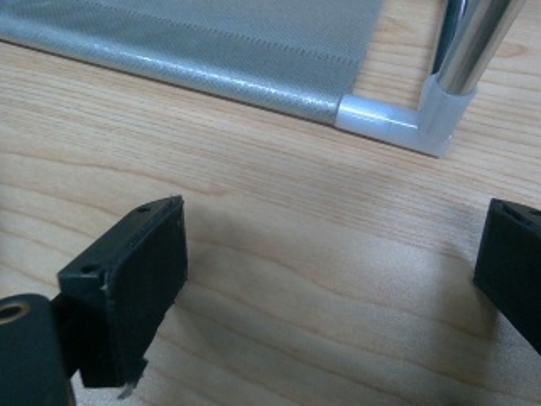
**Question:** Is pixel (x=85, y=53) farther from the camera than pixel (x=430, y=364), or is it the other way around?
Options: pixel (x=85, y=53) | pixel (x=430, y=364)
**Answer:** pixel (x=85, y=53)

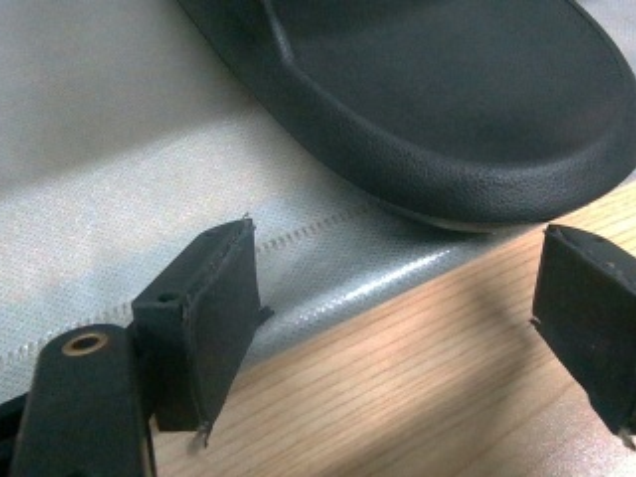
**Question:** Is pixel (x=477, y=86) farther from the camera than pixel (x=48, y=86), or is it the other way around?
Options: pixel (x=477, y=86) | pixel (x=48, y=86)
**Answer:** pixel (x=48, y=86)

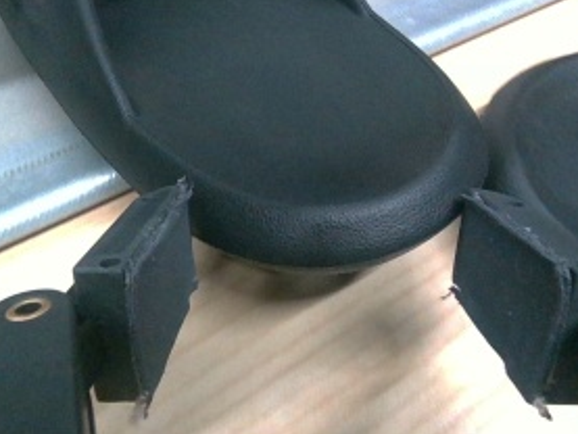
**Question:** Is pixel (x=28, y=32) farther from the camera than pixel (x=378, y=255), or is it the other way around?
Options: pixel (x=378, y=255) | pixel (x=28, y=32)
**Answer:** pixel (x=28, y=32)

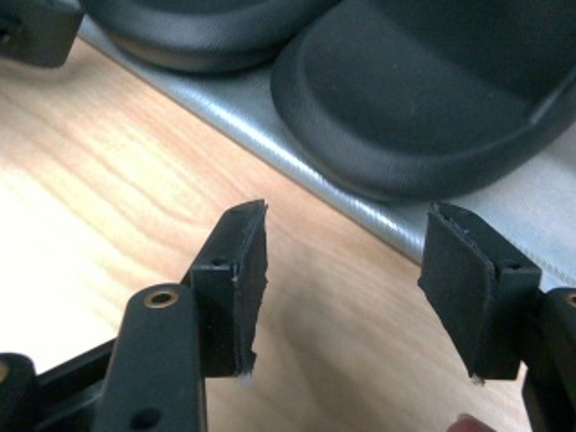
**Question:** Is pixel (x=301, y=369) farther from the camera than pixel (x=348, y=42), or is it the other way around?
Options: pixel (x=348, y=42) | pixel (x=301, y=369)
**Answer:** pixel (x=348, y=42)

